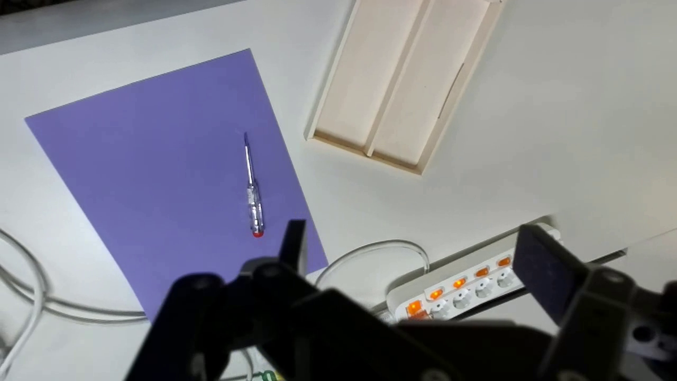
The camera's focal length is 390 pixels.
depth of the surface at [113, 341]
approximately 541 millimeters

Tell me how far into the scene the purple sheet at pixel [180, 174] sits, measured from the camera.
approximately 491 millimeters

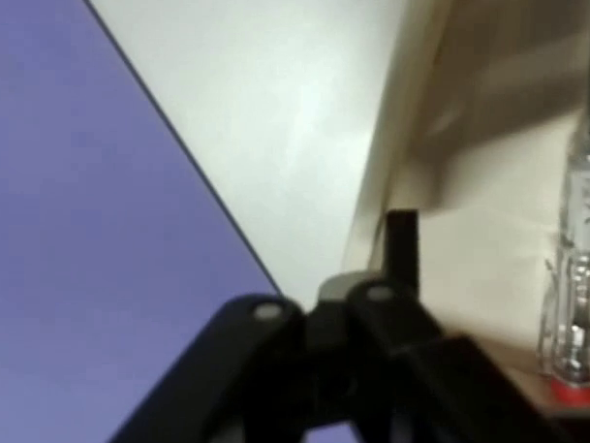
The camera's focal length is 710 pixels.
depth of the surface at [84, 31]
approximately 190 millimeters

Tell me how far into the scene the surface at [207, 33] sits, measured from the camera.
approximately 181 millimeters

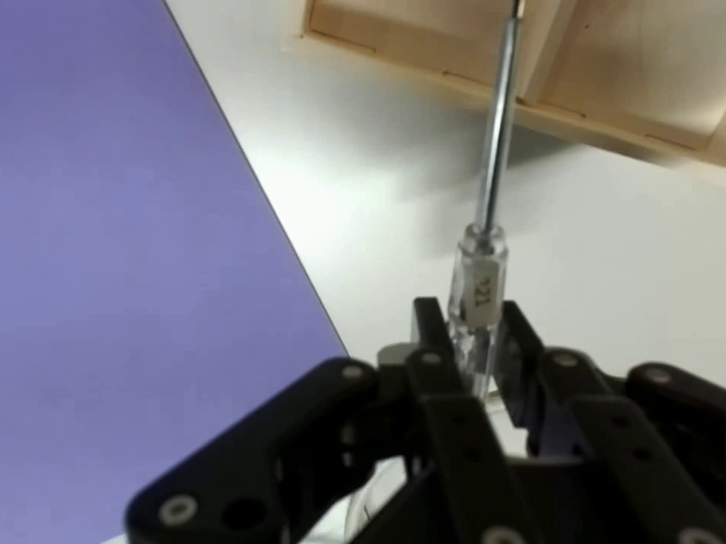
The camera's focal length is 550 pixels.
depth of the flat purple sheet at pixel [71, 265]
approximately 251 millimeters

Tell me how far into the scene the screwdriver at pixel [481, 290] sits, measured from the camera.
approximately 156 millimeters

